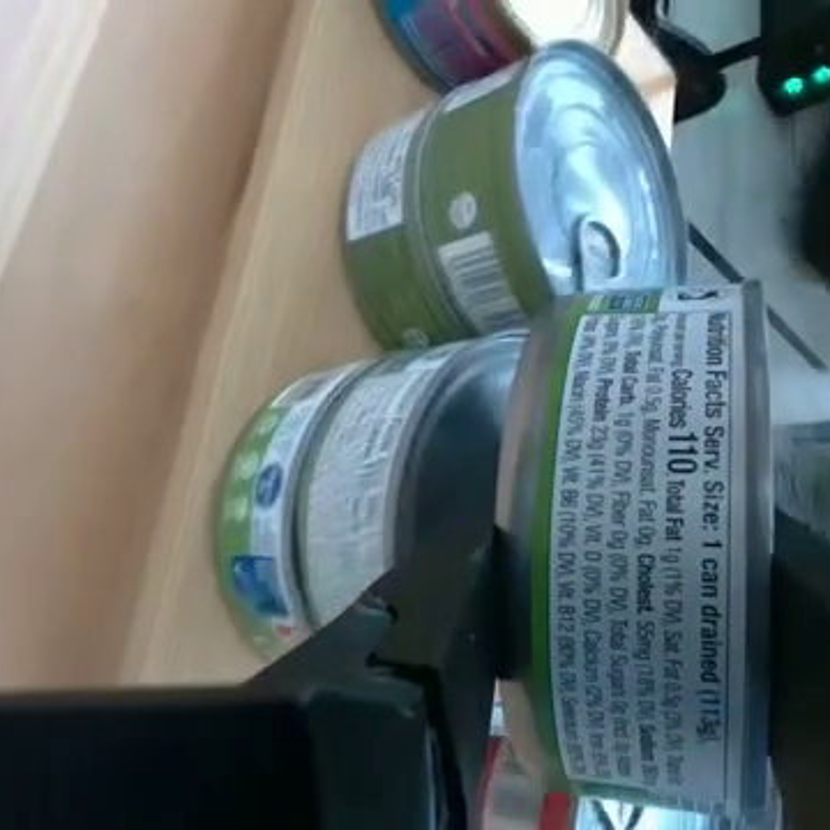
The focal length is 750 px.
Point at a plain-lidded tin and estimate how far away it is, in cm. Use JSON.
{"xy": [635, 457], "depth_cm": 9.2}
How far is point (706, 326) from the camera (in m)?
0.100
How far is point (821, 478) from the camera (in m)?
3.147
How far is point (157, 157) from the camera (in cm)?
21.5
